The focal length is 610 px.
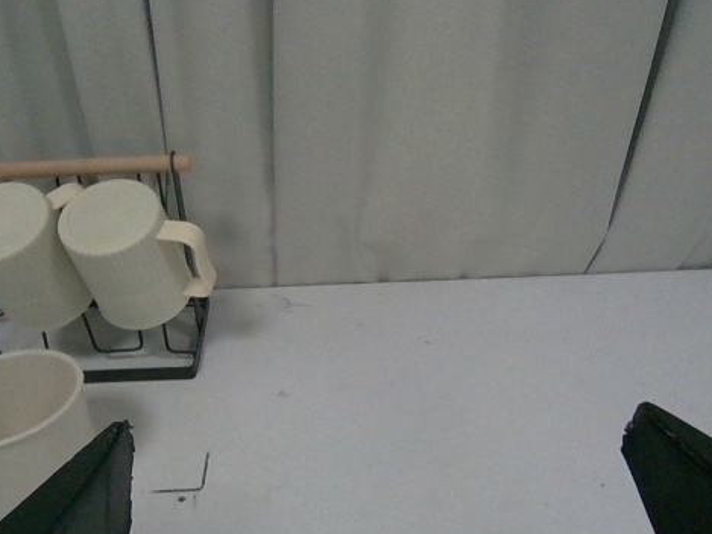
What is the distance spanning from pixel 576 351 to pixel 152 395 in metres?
0.378

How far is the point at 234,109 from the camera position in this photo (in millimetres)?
525

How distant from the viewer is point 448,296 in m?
0.642

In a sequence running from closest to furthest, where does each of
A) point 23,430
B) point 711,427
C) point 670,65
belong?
point 23,430 → point 711,427 → point 670,65

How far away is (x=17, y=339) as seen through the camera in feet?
1.788

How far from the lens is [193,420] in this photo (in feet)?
1.533

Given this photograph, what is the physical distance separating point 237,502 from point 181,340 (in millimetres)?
194

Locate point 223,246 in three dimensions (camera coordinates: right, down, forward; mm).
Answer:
(-135, -21, 608)

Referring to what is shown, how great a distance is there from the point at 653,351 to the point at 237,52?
1.485ft

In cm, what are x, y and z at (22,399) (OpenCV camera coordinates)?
(-23.5, 9.3, 40.2)

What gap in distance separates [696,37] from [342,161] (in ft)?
1.022

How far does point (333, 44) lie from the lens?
50.0 cm

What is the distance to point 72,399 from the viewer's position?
1.157 ft

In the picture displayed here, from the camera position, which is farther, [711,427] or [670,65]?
[670,65]

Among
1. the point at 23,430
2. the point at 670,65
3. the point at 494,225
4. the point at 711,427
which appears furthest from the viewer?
the point at 494,225

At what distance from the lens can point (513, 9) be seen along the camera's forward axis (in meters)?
0.511

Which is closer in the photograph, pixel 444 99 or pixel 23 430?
pixel 23 430

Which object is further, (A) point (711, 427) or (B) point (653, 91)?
(B) point (653, 91)

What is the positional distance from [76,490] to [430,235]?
568 mm

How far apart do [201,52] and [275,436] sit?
1.037 feet

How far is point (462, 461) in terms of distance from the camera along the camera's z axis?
1.448 feet

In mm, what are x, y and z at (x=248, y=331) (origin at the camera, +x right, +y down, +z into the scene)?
(-105, 63, 579)

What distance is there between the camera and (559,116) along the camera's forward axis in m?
0.561
